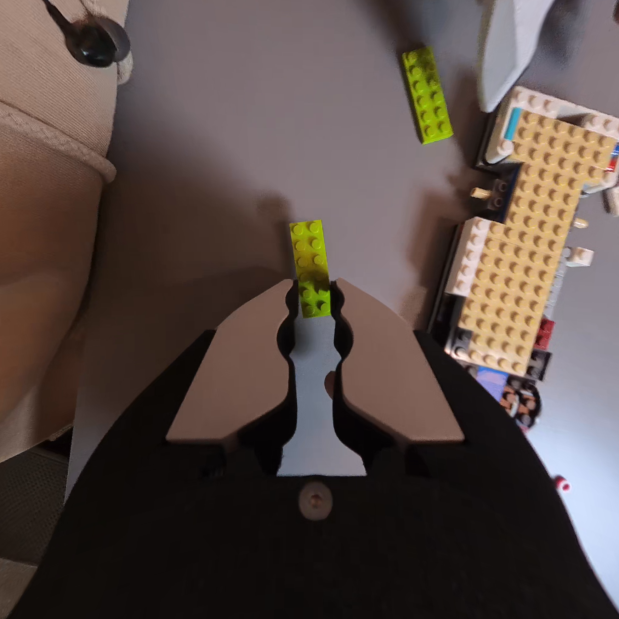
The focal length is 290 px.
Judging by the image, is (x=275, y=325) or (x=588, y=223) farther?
(x=588, y=223)

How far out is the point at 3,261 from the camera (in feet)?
0.352

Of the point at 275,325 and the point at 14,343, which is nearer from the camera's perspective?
the point at 275,325

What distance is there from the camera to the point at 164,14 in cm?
14.8

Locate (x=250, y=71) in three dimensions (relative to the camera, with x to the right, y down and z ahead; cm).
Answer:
(-3.2, -12.9, 15.1)

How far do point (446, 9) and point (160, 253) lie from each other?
0.206 metres

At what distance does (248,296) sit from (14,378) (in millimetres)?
109

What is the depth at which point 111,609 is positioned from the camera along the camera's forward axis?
0.040 meters

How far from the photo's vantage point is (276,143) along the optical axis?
15.5cm

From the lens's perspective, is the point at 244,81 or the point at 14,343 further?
the point at 244,81

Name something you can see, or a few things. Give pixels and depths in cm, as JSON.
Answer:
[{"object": "plain grey bench", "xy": [270, 108], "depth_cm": 15.3}]

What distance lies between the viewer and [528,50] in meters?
0.111

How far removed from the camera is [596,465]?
172 mm

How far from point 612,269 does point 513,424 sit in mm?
170

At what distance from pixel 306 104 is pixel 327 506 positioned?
179 mm

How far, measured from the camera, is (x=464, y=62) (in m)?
0.152

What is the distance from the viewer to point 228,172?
156 mm

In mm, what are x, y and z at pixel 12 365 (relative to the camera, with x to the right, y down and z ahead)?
(-130, 24, 129)
